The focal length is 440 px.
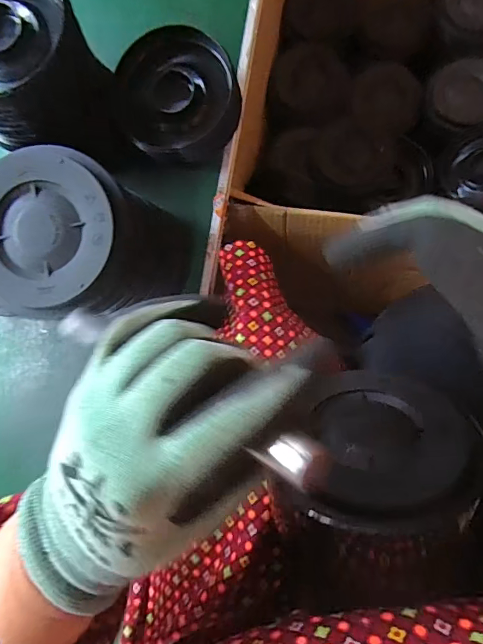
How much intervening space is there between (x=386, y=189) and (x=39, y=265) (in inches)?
20.45

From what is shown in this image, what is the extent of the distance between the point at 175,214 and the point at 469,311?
354mm

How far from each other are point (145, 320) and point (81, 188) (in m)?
0.161

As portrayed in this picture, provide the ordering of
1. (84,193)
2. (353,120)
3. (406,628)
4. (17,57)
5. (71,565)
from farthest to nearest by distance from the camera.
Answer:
(353,120) > (17,57) > (84,193) > (406,628) > (71,565)

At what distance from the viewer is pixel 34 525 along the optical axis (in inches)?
7.71

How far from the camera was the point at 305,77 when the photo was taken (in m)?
0.663

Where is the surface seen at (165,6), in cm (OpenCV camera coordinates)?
(-8.6, -35.8, 49.2)

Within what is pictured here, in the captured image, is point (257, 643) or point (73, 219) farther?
point (73, 219)

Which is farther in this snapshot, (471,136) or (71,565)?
(471,136)

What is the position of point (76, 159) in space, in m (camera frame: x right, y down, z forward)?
(-0.115, -0.114, 0.304)

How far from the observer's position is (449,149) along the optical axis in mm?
679

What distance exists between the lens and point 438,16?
0.692 metres

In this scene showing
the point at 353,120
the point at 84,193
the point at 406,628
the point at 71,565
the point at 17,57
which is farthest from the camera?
the point at 353,120

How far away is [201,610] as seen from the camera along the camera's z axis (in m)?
0.315

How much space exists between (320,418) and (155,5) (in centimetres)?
49.7

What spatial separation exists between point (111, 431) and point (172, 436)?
0.079ft

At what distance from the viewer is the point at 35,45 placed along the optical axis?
0.365m

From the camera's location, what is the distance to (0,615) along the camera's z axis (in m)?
0.196

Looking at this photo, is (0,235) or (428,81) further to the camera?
(428,81)

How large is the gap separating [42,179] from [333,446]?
0.867 feet

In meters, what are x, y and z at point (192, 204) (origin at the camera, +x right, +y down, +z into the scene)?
(-0.056, -0.133, 0.492)

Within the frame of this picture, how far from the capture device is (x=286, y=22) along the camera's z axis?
0.726 m

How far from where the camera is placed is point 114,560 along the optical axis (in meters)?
0.168
